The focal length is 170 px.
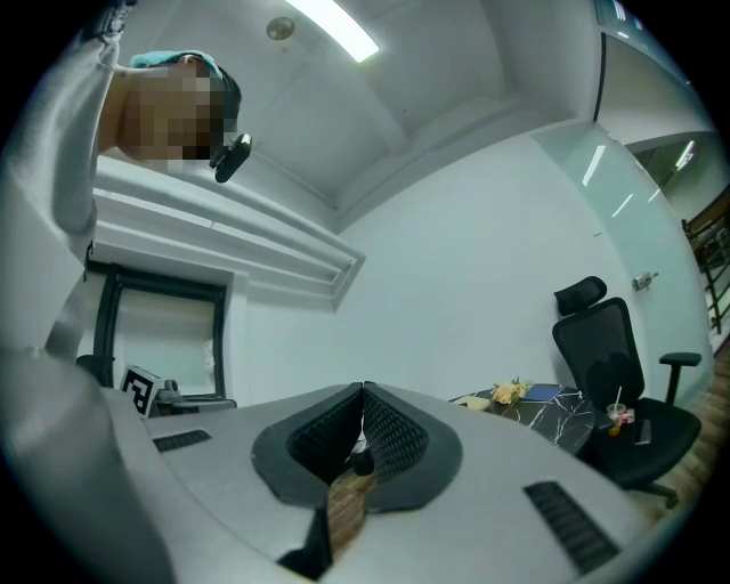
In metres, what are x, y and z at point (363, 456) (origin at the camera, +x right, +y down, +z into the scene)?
(-0.020, 1.183, 0.994)

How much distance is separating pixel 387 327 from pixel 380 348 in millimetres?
189

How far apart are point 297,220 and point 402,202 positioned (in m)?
1.016

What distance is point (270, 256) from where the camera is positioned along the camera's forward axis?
1352 millimetres

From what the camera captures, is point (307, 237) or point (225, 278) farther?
point (307, 237)

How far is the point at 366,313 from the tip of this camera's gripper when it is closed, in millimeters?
1486

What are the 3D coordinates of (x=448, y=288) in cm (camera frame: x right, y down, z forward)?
(60.4, -5.7, 118.7)

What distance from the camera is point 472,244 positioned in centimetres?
111.8

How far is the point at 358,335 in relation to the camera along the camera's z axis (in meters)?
1.601

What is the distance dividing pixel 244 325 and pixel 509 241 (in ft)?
6.276

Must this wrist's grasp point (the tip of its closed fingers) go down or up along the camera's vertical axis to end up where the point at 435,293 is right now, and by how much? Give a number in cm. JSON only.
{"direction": "up", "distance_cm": 6.8}

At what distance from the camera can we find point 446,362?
43.73 inches

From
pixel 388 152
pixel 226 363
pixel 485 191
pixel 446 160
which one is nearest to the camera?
pixel 226 363

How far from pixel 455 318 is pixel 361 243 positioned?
1.171 m

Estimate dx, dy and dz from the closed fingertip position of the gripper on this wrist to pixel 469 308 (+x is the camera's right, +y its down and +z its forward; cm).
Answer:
(71.6, 3.5, 97.4)

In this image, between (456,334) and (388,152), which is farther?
(388,152)

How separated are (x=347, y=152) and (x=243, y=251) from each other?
1.691 meters

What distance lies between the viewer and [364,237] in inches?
68.87

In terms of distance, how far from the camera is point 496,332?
950 millimetres

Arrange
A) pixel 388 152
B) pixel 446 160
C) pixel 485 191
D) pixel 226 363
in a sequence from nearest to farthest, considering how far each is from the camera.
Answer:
pixel 226 363 → pixel 485 191 → pixel 446 160 → pixel 388 152

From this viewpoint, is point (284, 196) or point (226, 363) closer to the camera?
point (226, 363)

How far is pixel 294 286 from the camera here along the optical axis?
1536 millimetres

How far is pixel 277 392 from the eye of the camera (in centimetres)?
109.8

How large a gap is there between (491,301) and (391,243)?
3.127 feet

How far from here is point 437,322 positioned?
3.935ft

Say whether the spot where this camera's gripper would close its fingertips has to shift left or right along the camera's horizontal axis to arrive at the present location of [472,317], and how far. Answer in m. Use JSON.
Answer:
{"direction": "right", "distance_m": 0.732}

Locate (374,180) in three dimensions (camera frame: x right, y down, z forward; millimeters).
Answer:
(111, -1468, 1961)
